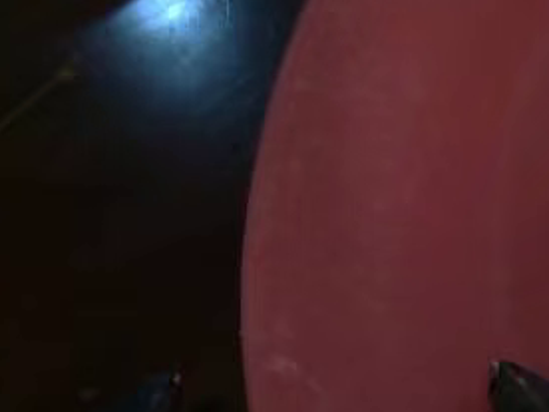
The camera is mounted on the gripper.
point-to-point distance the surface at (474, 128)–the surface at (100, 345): 6.6 centimetres
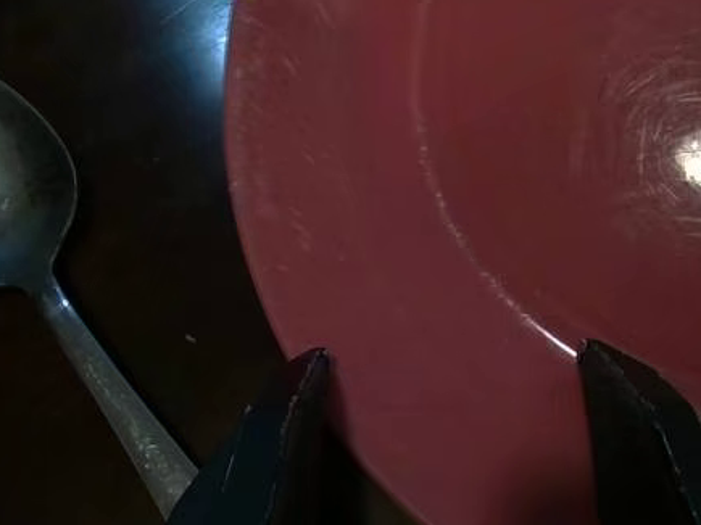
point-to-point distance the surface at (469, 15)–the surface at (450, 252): 4.6 centimetres
